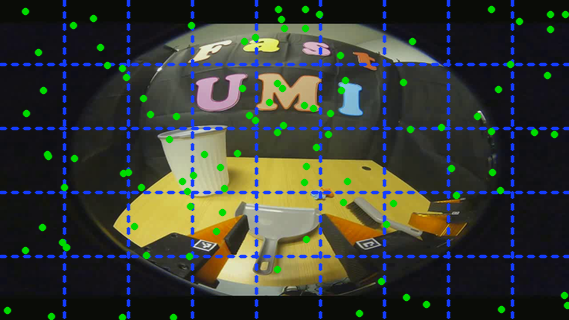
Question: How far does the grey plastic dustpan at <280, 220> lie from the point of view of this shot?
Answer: about 30.9 cm

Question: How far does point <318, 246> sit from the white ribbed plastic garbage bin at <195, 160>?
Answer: about 36.1 cm

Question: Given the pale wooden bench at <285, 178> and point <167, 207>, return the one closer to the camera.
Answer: point <167, 207>

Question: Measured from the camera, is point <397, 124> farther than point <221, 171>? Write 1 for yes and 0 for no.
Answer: 1

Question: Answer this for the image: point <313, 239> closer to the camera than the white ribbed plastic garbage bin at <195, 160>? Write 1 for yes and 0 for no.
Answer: 1

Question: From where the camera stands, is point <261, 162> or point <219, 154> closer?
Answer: point <219, 154>

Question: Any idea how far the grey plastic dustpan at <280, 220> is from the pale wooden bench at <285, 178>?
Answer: about 25.2 cm

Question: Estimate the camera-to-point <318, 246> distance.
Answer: about 23.0 cm

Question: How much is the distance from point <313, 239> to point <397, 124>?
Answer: about 103.3 cm

